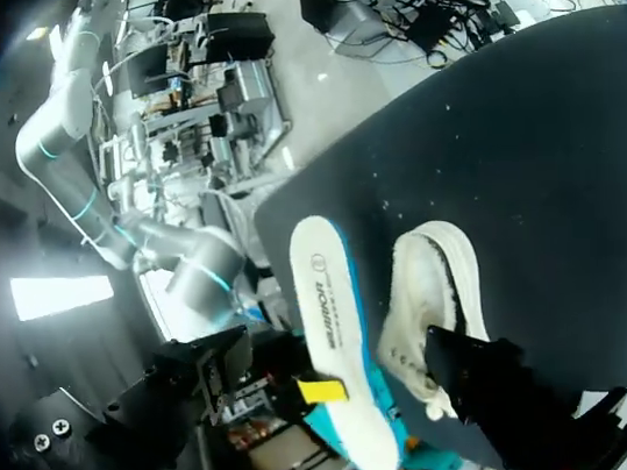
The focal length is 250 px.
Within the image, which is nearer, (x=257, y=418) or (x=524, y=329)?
(x=524, y=329)

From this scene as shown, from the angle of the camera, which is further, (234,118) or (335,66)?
(234,118)

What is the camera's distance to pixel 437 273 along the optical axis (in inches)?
8.78

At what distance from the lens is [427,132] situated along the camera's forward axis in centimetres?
20.8

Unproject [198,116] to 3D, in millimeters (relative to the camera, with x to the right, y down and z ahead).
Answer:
(-984, -989, 1735)

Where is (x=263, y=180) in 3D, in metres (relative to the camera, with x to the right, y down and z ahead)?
(-0.306, -0.328, 1.454)

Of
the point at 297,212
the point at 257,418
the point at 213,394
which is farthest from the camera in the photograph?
the point at 257,418

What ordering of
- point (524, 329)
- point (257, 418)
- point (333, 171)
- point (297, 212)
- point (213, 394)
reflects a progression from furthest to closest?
point (257, 418) > point (297, 212) > point (333, 171) > point (524, 329) > point (213, 394)

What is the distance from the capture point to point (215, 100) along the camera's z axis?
1.811 meters

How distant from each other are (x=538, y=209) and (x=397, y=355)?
0.205 meters

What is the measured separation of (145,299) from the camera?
393.5cm

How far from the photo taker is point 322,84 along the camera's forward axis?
1297mm

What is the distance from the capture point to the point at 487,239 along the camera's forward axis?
18.9 cm

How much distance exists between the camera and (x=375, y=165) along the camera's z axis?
0.930 feet

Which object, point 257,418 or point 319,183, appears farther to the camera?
point 257,418

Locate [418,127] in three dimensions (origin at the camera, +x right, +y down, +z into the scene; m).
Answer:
(0.102, -0.110, 0.214)

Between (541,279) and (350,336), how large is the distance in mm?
182

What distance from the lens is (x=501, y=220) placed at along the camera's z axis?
0.562 feet

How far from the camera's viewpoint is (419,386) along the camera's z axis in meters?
0.221

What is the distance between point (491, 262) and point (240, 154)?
302.5cm

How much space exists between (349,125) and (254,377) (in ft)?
4.217

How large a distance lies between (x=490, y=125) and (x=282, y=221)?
0.489 metres

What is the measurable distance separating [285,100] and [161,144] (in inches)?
90.95
